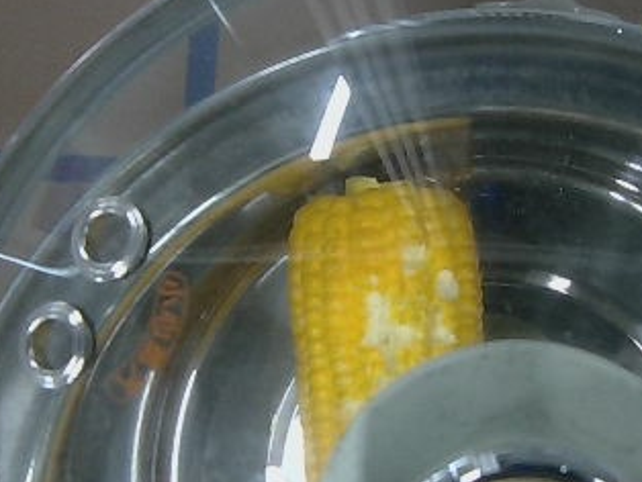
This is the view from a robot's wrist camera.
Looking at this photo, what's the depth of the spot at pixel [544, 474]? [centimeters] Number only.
13.4

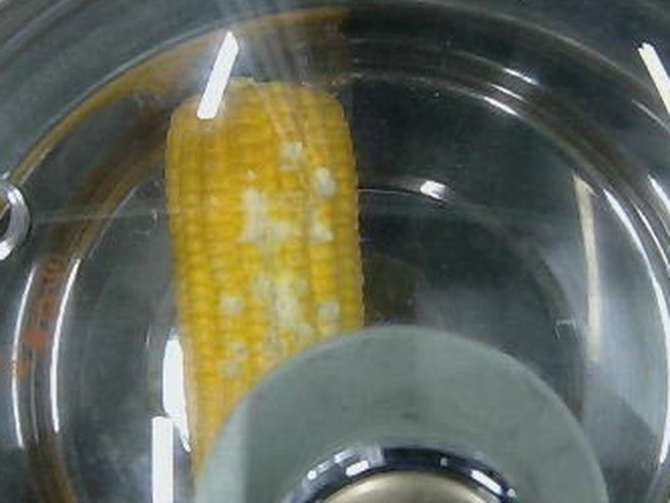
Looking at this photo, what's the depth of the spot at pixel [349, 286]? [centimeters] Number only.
23.5

